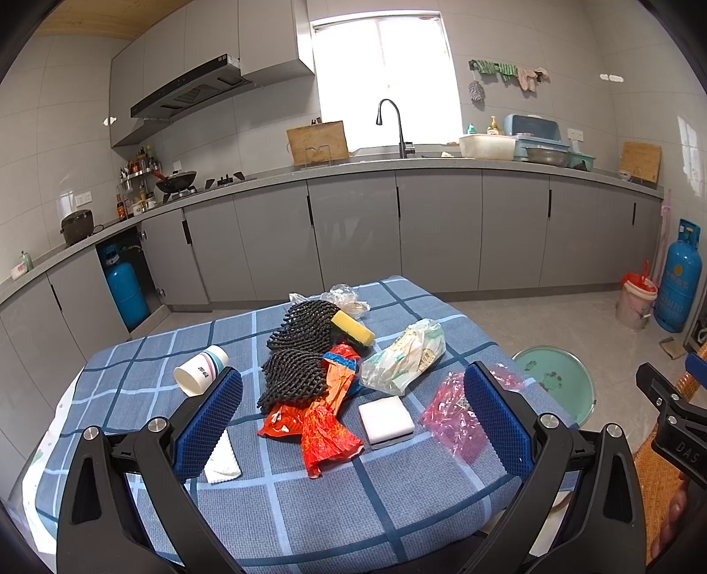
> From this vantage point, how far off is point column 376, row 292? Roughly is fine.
64 cm
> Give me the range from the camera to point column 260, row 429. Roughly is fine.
32 cm
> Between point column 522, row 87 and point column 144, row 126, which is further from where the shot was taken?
point column 144, row 126
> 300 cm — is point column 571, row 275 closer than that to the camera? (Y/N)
Y
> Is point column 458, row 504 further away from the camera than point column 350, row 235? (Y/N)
N
